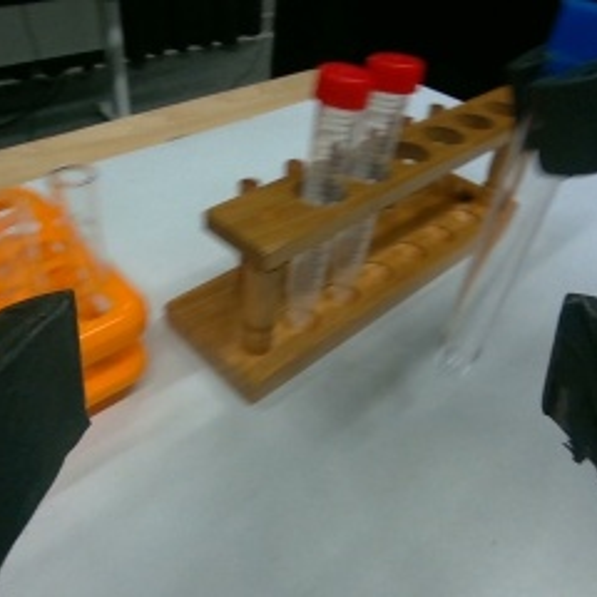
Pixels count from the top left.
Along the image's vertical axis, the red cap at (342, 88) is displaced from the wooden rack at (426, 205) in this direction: up.
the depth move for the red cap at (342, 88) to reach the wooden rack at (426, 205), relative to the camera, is farther
